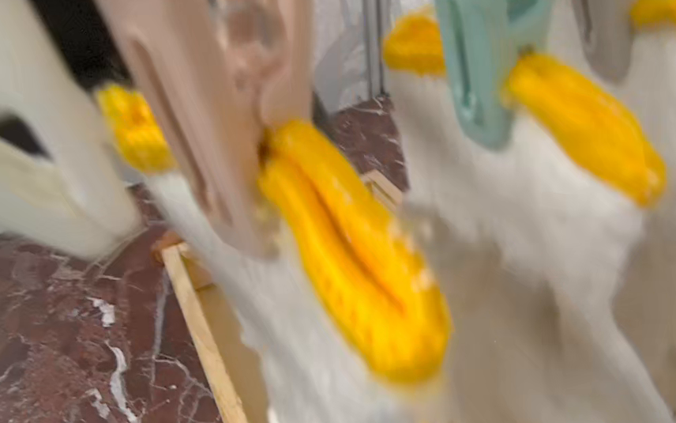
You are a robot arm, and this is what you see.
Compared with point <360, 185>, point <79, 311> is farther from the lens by 45 cm.
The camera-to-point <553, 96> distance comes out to 10 cm.
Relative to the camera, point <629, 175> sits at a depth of 10 cm.
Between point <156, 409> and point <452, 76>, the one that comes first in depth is point <452, 76>.
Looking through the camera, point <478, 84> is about 10 cm away.
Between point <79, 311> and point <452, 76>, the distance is 53 cm.
